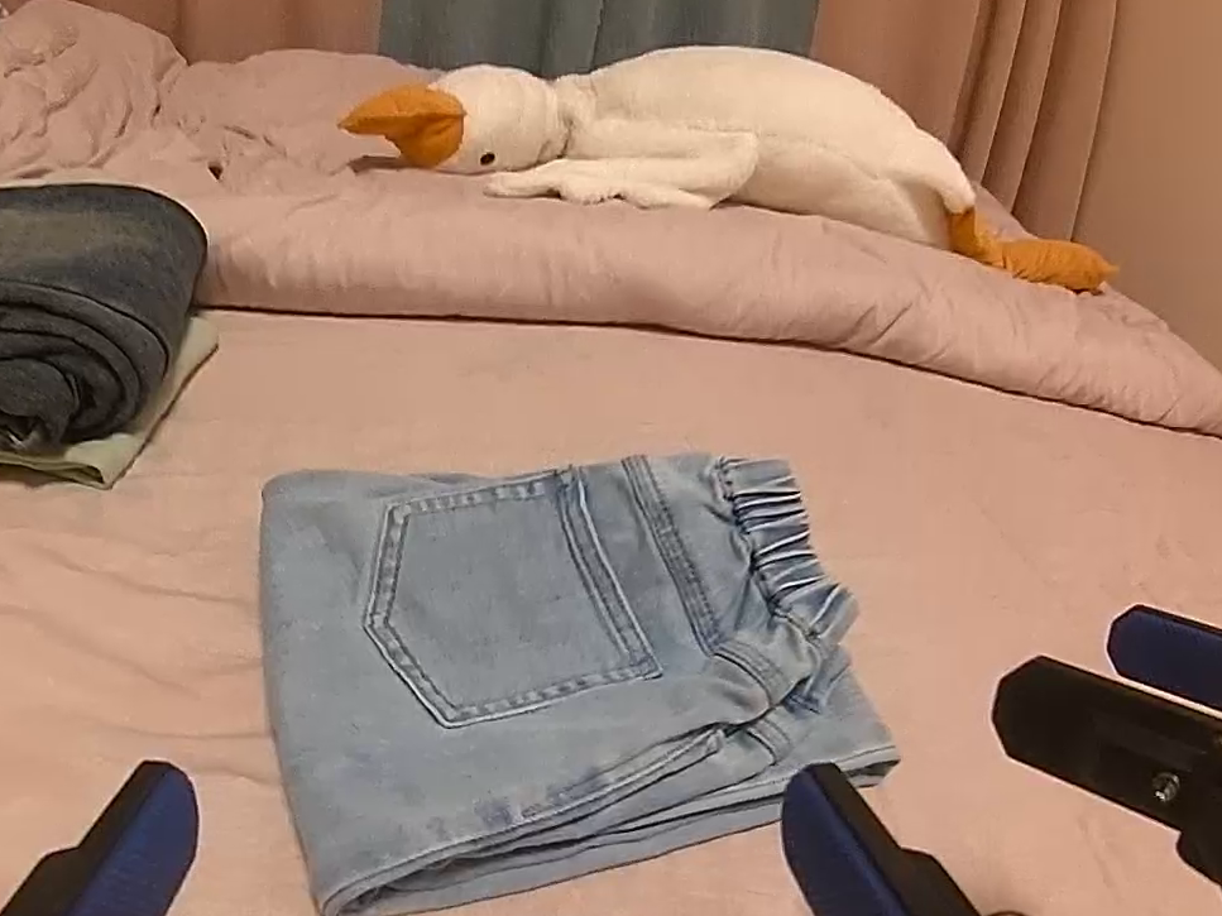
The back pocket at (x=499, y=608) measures 9.3 centimeters across.
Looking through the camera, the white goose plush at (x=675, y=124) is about 65.8 centimeters away.
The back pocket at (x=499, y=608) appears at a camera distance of 29.1 centimeters.
